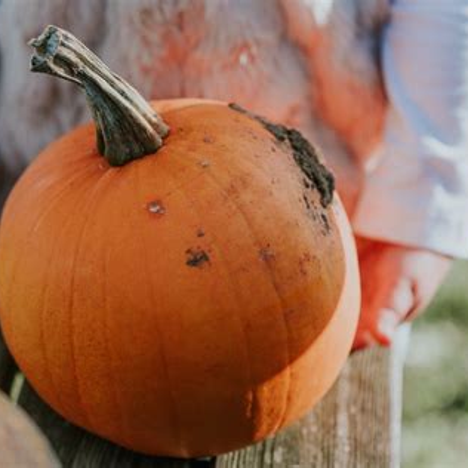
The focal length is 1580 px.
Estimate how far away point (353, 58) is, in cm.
99.0
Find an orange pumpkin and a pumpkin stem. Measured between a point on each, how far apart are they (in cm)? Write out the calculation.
Orange pumpkin: pixel (175, 270), depth: about 84.8 cm
Pumpkin stem: pixel (102, 97), depth: about 86.1 cm
Difference in the image plane: about 10.2 cm
Depth difference = 86.1 - 84.8 = 1.3 cm
Total distance = sqrt(difference in the image plane^2 + depth difference^2) = sqrt(10.2^2 + 1.3^2) = 10.3 cm
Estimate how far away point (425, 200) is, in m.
1.014
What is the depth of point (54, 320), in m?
0.876
